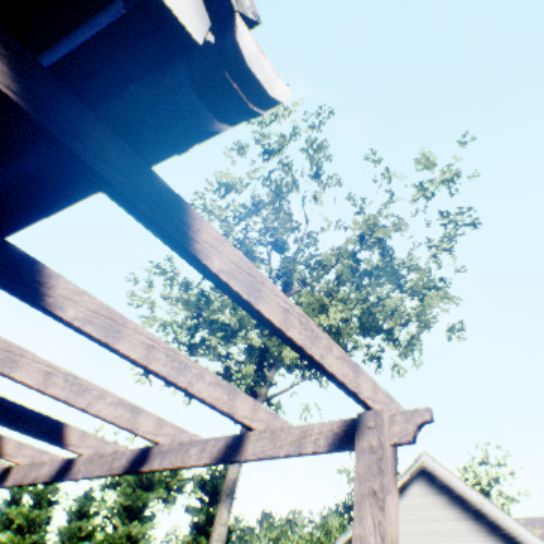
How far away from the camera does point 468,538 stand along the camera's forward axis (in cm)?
2150

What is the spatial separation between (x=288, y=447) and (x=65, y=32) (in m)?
2.23

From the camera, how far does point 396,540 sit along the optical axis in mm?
2195

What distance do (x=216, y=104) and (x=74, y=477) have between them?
328 centimetres

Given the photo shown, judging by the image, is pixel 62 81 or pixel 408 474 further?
pixel 408 474

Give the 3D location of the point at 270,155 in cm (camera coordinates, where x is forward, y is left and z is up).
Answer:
(2053, -5, 504)

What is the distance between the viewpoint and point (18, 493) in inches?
1845

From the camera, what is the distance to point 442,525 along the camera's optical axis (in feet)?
73.7

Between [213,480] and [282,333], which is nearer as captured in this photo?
[282,333]

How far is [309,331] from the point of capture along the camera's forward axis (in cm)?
213

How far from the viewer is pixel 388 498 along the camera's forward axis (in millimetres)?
2241

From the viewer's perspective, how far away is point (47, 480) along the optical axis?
3.88 meters

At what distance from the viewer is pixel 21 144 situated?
5.43 ft

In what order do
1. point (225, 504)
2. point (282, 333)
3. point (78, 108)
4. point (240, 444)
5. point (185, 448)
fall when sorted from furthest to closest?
point (225, 504), point (185, 448), point (240, 444), point (282, 333), point (78, 108)

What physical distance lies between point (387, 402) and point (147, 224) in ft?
5.70

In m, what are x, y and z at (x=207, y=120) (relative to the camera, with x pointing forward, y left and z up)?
(1.44, 0.18, 0.45)

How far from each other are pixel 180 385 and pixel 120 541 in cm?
3971

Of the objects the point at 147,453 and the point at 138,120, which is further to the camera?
the point at 147,453

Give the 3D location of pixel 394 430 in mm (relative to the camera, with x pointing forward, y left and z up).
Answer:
(2410, -637, -804)

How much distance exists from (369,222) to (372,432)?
19.9 metres

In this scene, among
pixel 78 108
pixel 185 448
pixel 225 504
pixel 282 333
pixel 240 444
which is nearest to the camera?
pixel 78 108

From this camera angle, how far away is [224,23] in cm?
131

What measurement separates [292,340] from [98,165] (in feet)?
3.37
